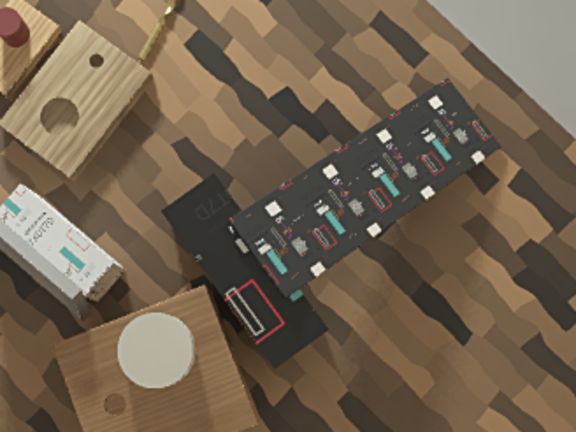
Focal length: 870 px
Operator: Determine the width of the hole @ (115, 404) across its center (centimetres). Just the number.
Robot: 1.5
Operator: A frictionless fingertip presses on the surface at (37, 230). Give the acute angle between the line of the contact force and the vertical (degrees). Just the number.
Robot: 0
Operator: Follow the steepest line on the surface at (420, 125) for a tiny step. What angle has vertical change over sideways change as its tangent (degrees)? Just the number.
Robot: 17
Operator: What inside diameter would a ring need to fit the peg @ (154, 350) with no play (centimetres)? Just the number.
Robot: 4.9
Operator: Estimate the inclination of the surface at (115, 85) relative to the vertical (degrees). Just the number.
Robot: 90
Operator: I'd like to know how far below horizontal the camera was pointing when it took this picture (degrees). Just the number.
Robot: 81
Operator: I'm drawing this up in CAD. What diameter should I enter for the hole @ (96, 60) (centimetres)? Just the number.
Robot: 1.1
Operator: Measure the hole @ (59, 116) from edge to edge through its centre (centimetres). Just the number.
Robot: 2.9
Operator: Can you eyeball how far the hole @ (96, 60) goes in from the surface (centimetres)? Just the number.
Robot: 0.9
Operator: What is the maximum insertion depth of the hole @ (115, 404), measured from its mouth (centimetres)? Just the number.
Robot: 0.5
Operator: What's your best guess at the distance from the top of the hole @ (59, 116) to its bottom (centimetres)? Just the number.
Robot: 0.9
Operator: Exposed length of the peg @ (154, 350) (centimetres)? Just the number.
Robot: 2.1
